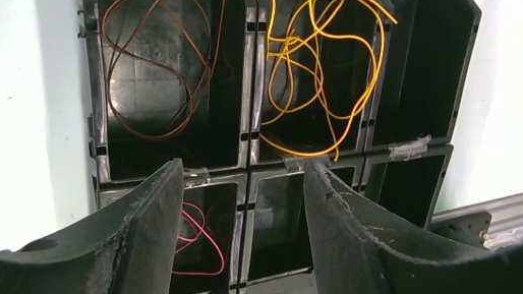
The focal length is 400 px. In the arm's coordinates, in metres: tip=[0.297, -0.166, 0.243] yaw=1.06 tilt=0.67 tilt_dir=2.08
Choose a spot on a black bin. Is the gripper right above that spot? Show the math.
Black bin: pixel (149, 93)
Where the gripper would land: (142, 63)
Offset right in the image ≈ 0.003 m
Offset up in the image ≈ -0.028 m
Image right, in the arm's axes = (cos(yaw), sin(yaw)) = (cos(1.06), sin(1.06)) = (0.489, 0.872)
Image up, in the arm's axes = (-sin(yaw), cos(yaw)) = (-0.872, 0.489)
Move = offset right × image right + offset up × image up = 0.003 × (0.489, 0.872) + (-0.028) × (-0.872, 0.489) = (0.026, -0.011) m
Goal = tip + move = (0.297, -0.166) + (0.026, -0.011) = (0.323, -0.177) m
Distance to move = √(0.026² + (-0.011)²) = 0.028 m
Lined up (within 0.02 m)? 0.028 ≥ 0.02, so no
